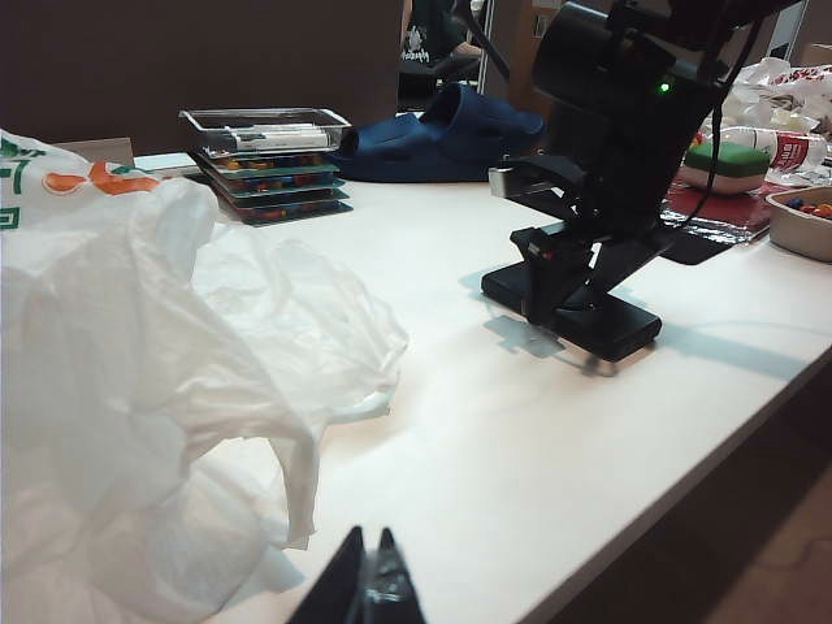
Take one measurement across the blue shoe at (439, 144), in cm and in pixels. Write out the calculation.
Physical size ≈ 13.7 cm
Opposite edges: (439, 89), (439, 182)
Apparent size = 182 − 89 = 93 px
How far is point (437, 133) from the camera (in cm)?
79.5
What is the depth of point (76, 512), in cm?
24.4
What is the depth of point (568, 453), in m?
0.35
